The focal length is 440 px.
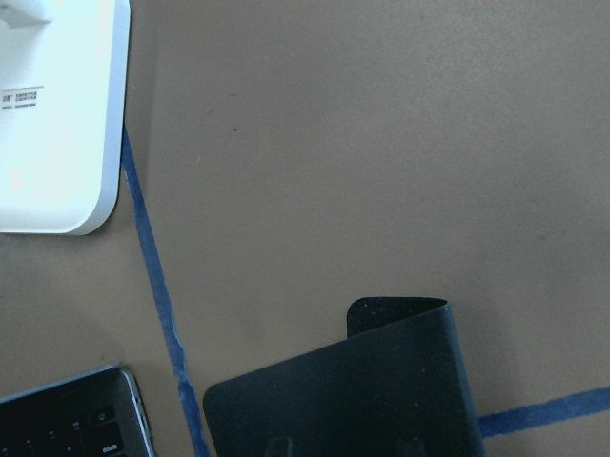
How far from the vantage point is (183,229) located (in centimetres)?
26.0

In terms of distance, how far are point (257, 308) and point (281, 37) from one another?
6.11 inches

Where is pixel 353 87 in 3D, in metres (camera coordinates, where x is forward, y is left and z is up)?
(0.239, -0.025, 0.076)

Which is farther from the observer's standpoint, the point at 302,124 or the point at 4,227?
the point at 4,227

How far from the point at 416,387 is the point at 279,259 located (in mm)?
95

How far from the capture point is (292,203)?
243 millimetres

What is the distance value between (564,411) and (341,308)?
0.111 m

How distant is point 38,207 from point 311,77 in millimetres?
184

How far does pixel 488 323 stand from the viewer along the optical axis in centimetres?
21.0

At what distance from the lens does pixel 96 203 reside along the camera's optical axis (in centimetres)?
26.1

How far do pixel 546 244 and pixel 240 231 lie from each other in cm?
15.6

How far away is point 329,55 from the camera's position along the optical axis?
0.802 ft

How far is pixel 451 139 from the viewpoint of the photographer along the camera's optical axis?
22.2cm

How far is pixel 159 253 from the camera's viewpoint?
0.863 ft

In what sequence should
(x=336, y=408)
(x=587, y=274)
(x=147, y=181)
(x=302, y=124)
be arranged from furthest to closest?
(x=147, y=181) > (x=302, y=124) > (x=336, y=408) > (x=587, y=274)

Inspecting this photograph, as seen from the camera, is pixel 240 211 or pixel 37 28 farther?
pixel 37 28

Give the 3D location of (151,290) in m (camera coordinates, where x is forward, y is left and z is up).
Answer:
(0.262, 0.092, -0.038)

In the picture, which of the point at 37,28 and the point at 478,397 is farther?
the point at 37,28

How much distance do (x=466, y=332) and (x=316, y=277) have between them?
3.10 inches

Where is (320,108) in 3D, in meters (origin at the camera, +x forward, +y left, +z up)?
(0.243, -0.008, 0.066)

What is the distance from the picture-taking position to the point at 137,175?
27.2 cm

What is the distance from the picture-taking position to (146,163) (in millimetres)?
271

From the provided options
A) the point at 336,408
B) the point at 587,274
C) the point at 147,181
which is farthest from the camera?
the point at 147,181
